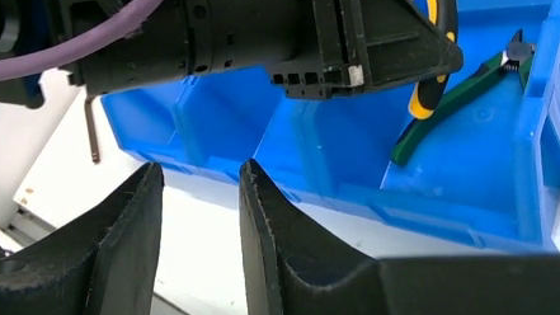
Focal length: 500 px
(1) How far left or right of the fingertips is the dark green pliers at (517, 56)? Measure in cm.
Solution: 24.0 cm right
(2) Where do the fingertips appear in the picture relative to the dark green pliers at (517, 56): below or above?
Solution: below
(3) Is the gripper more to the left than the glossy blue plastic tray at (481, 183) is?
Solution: yes
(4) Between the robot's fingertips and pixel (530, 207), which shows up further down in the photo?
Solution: pixel (530, 207)
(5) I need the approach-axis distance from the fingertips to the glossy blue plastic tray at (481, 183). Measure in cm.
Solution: 10.9 cm
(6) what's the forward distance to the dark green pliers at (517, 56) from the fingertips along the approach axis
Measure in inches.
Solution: 7.8 in
